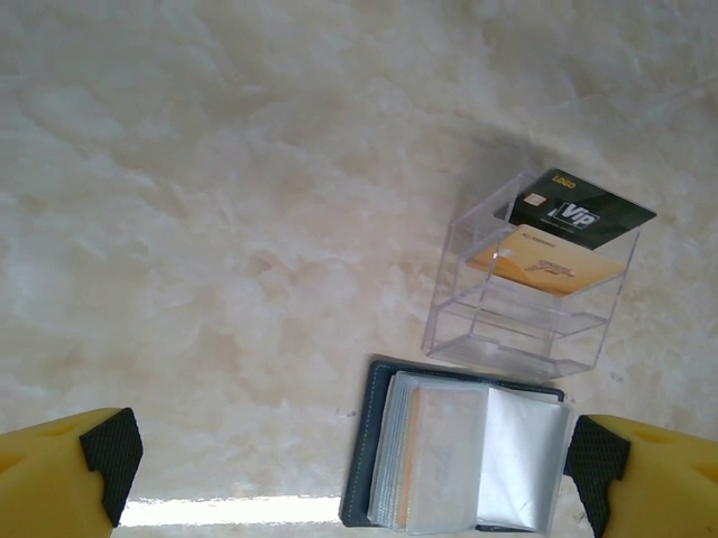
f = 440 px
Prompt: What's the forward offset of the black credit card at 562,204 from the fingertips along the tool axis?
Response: roughly 19.5 centimetres

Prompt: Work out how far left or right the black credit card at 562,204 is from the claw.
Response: 12.8 centimetres right

